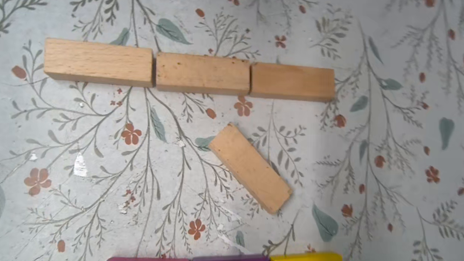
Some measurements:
What length does the angled tan block at pixel 231,146 have, in metres? Reply in plain English.
=> Roughly 0.075 m at its longest.
Give your best guess for how wide the angled tan block at pixel 231,146 is. (Unit: metres) Reply in plain English.
=> Around 0.027 m, I'd say.
What depth would a depth sensor at the camera report for the angled tan block at pixel 231,146, in metres? Reply in plain English.
=> It's about 0.202 m away.
